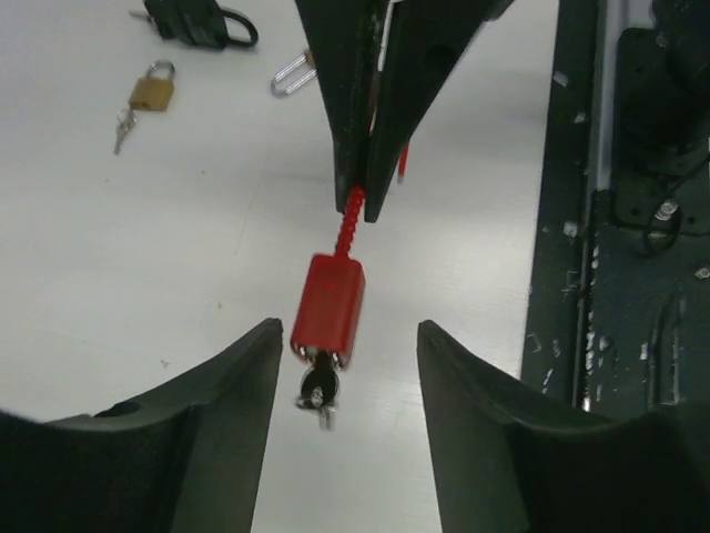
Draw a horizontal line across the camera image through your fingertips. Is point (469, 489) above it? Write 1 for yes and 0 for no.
0.

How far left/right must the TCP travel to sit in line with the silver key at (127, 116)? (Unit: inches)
Left: 9 in.

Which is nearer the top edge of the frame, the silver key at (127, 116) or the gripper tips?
The silver key at (127, 116).

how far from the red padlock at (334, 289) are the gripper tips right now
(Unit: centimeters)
2 cm.

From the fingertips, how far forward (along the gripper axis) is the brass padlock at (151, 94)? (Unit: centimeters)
32 cm.

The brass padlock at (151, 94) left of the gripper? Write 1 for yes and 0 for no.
1

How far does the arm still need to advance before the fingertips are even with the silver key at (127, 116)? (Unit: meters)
0.31 m.

